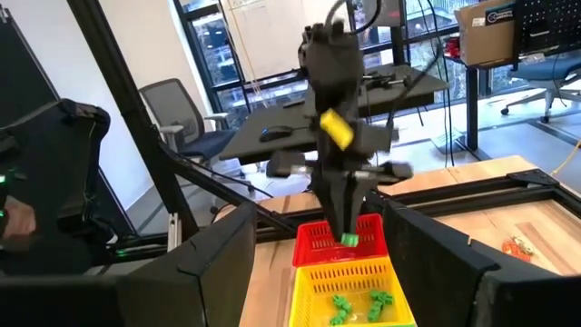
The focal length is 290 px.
Question: In the image from the wrist camera, what shift lines the gripper up on the yellow tray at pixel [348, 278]? Tell me briefly.
Answer: Move 69 mm to the right and 270 mm down.

Question: How far must the jaws travel forward to reach the level of the yellow tray? Tell me briefly.
Answer: Something like 265 mm.

